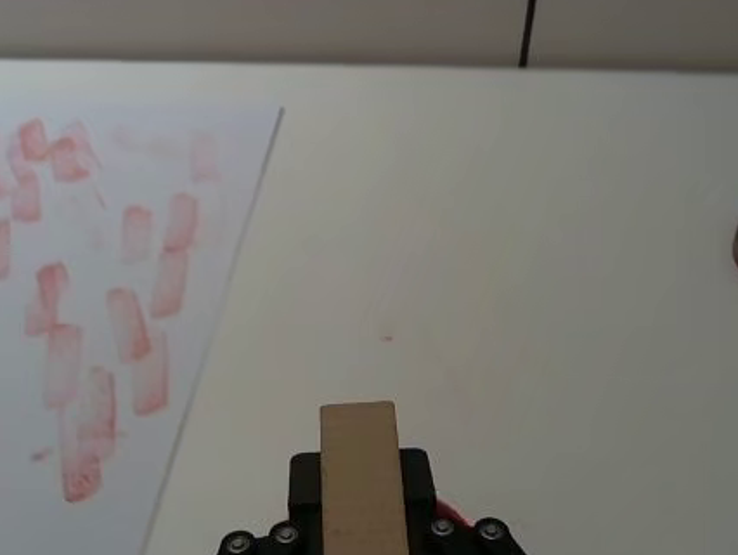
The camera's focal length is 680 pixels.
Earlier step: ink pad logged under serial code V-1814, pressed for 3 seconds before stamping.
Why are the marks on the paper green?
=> They aren't green; they're reddish.
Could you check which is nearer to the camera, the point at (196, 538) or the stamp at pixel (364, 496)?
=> The stamp at pixel (364, 496)
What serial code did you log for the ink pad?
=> V-1814
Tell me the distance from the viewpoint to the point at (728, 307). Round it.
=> 27 cm
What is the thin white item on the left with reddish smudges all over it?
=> A sheet of paper
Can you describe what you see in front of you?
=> I see a pale, mostly bare surface with a white sheet of paper on the left covered in reddish rectangular marks. My black gripper is at the bottom with a tan block between its jaws. Part of a reddish object just shows at the right edge.
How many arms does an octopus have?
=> Eight
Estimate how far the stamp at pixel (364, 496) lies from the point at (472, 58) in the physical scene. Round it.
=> 30 cm
